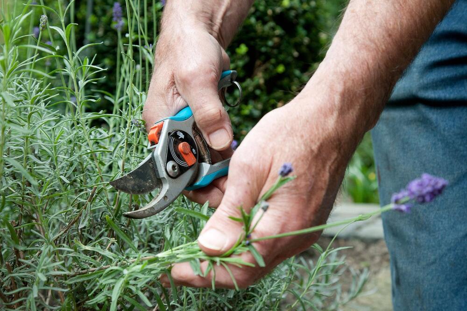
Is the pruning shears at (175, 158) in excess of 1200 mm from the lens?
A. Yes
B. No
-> B
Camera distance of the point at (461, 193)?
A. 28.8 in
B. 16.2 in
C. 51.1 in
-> A
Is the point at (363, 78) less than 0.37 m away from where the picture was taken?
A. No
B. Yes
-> A
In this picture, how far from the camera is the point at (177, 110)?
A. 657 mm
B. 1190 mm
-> A
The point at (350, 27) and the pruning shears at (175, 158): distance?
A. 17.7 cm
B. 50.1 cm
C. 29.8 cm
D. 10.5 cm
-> A
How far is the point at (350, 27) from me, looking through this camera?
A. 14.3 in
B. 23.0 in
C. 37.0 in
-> B
